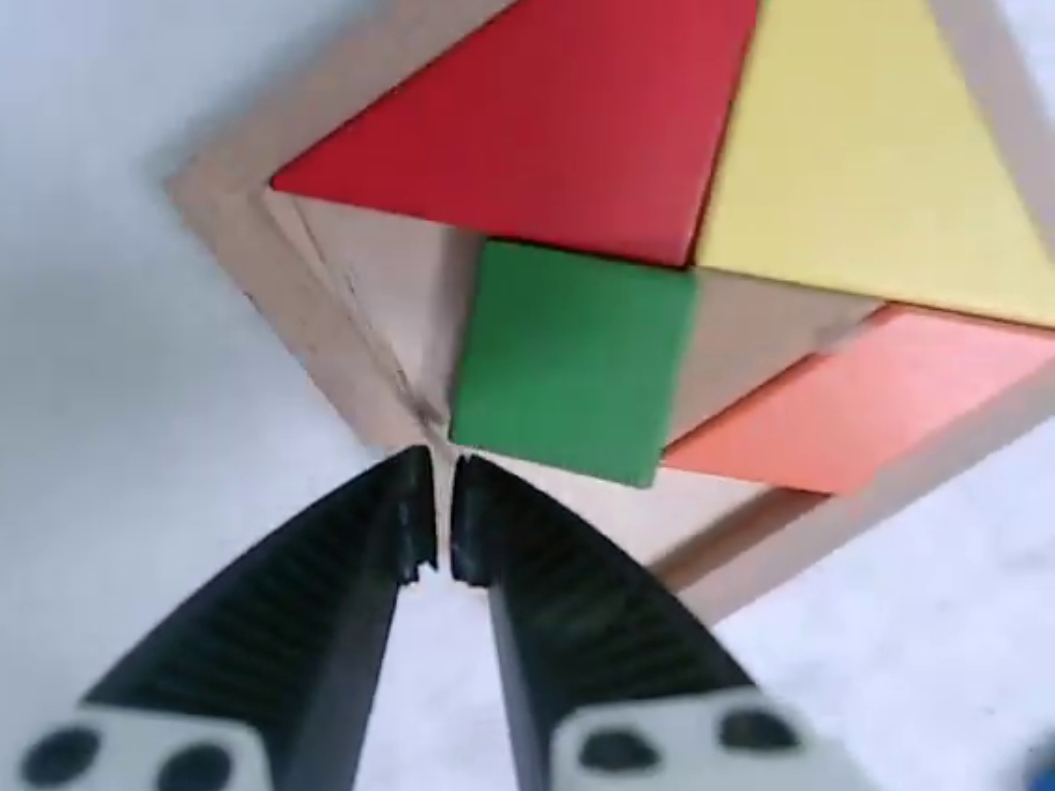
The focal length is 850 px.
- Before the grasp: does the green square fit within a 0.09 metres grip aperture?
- yes
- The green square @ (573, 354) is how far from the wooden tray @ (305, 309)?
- roughly 0.048 metres
